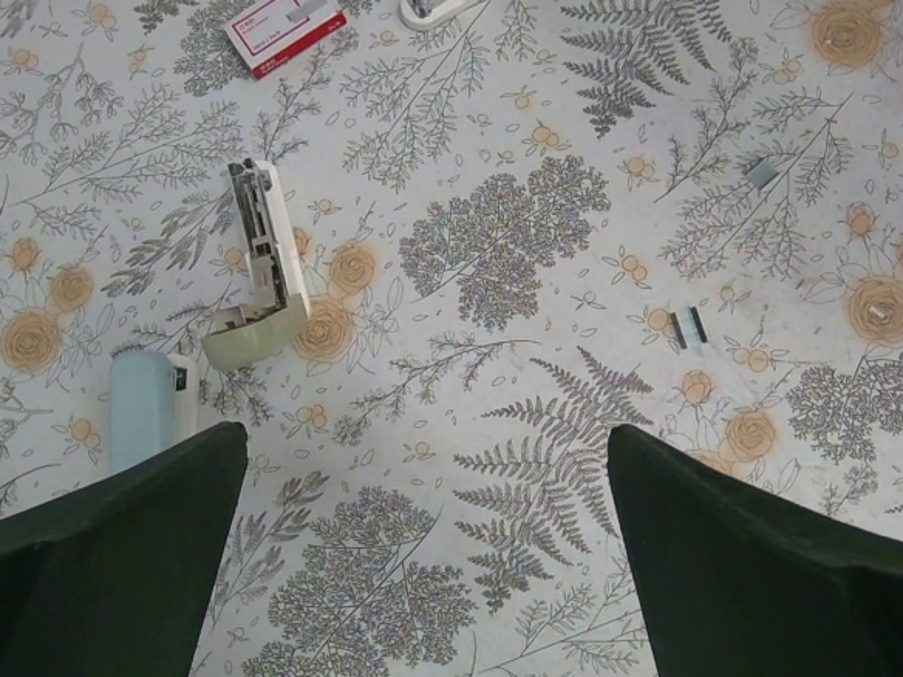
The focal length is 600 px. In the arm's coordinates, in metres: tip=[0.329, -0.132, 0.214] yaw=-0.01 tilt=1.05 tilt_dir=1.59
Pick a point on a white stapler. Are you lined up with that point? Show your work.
White stapler: at (260, 328)
Where the gripper would land if it went straight down: (446, 452)
Error right in the picture ≈ -0.074 m
Error up in the picture ≈ 0.047 m
Picture right, in the arm's axes = (cos(yaw), sin(yaw)) = (cos(-0.01), sin(-0.01)) = (1.000, -0.010)
Picture up, in the arm's axes = (-sin(yaw), cos(yaw)) = (0.010, 1.000)
Move = error right · picture right + error up · picture up = -0.074 · (1.000, -0.010) + 0.047 · (0.010, 1.000) = (-0.074, 0.048) m
New position = tip + move = (0.329, -0.132) + (-0.074, 0.048) = (0.255, -0.084) m
Distance to move = √((-0.074)² + 0.048²) = 0.088 m
Lined up (within 0.02 m)? 0.088 ≥ 0.02, so no
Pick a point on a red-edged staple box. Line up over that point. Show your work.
Red-edged staple box: at (285, 23)
Where the gripper would land if it went straight down: (446, 452)
Error right in the picture ≈ -0.101 m
Error up in the picture ≈ 0.261 m
Picture right, in the arm's axes = (cos(yaw), sin(yaw)) = (cos(-0.01), sin(-0.01)) = (1.000, -0.010)
Picture up, in the arm's axes = (-sin(yaw), cos(yaw)) = (0.010, 1.000)
Move = error right · picture right + error up · picture up = -0.101 · (1.000, -0.010) + 0.261 · (0.010, 1.000) = (-0.098, 0.262) m
New position = tip + move = (0.329, -0.132) + (-0.098, 0.262) = (0.231, 0.130) m
Distance to move = √((-0.098)² + 0.262²) = 0.280 m
Lined up to begin with (within 0.02 m)? 0.280 ≥ 0.02, so no
